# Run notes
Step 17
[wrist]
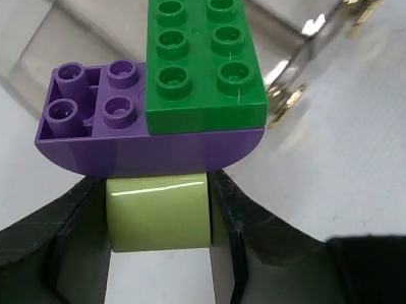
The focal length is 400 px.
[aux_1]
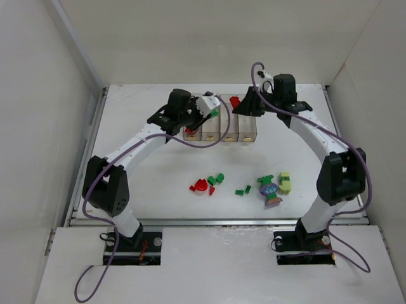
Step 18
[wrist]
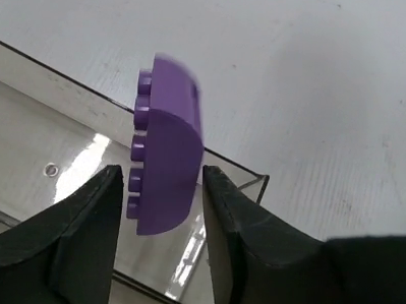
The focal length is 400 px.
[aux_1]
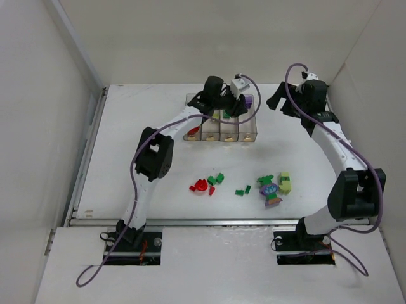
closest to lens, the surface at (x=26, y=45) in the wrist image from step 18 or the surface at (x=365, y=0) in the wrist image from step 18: the surface at (x=26, y=45) in the wrist image from step 18
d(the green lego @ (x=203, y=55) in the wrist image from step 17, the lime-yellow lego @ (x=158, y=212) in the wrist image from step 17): 5 cm
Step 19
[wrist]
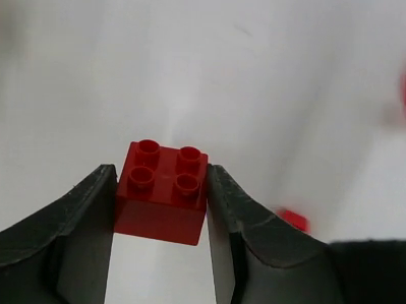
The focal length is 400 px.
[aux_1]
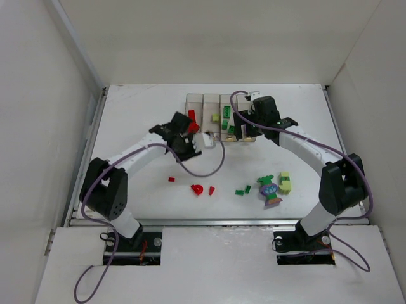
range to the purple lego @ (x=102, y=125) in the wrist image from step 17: 11 cm
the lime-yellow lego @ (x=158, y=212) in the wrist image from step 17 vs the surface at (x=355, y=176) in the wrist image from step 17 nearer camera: the lime-yellow lego @ (x=158, y=212) in the wrist image from step 17
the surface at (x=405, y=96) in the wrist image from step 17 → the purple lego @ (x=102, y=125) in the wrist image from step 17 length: 24 cm
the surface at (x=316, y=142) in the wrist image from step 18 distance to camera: 31 cm
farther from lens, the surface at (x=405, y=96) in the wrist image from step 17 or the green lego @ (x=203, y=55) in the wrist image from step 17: the surface at (x=405, y=96) in the wrist image from step 17
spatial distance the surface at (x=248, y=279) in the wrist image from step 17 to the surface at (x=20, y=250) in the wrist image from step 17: 4 cm
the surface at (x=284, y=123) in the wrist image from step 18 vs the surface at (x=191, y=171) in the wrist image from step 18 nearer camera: the surface at (x=191, y=171) in the wrist image from step 18
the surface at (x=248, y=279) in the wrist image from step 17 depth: 6 cm
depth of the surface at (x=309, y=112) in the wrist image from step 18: 31 cm
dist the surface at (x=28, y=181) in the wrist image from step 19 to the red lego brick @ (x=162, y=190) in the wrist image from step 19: 17 cm
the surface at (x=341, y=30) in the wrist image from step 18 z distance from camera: 35 cm
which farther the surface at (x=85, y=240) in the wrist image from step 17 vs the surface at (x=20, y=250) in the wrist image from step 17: the surface at (x=85, y=240) in the wrist image from step 17
